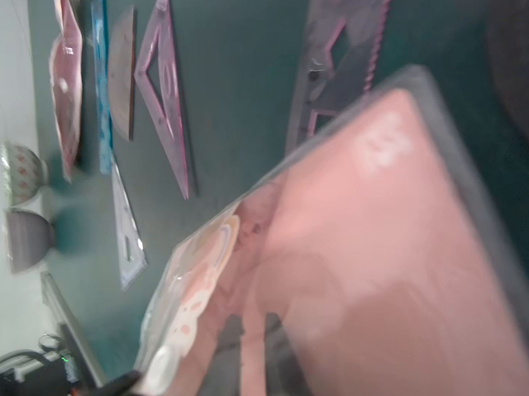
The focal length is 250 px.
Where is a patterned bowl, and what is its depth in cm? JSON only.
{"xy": [24, 169], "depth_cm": 48.7}
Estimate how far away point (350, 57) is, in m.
0.10
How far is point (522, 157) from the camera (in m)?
0.07
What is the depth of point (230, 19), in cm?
15.0
